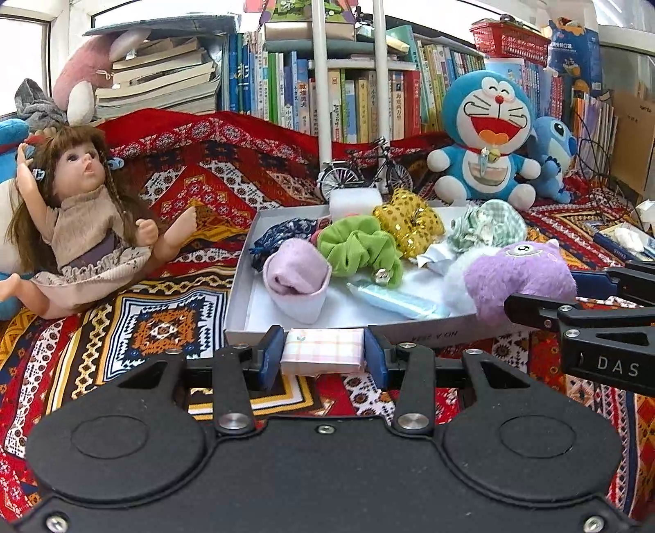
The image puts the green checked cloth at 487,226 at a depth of 270 millimetres.
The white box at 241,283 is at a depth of 261 millimetres.
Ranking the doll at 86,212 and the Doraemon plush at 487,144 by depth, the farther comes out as the Doraemon plush.
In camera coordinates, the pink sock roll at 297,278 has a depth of 231 millimetres.
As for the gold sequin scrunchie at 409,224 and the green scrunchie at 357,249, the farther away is the gold sequin scrunchie.
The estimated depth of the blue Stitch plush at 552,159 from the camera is 453 millimetres.
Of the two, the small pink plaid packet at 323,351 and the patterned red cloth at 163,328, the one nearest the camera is the small pink plaid packet.
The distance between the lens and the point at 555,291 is 150 millimetres.
